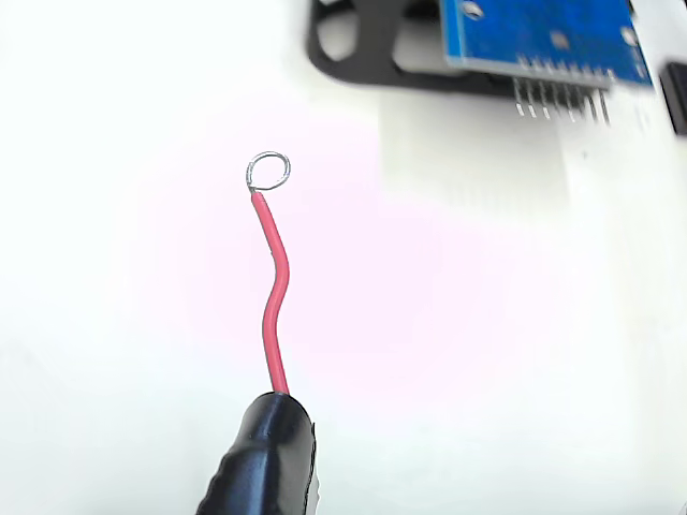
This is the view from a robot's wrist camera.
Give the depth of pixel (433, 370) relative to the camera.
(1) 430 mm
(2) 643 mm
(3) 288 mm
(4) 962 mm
3
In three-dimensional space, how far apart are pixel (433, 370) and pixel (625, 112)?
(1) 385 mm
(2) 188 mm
2
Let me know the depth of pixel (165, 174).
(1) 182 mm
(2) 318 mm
2
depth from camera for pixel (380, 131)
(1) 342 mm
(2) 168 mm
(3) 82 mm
1
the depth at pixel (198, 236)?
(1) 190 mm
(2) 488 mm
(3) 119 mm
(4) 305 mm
4
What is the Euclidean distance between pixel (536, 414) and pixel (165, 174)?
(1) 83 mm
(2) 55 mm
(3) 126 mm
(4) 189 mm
4
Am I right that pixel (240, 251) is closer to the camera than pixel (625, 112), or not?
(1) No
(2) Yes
2
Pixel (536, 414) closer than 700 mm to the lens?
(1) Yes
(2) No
1
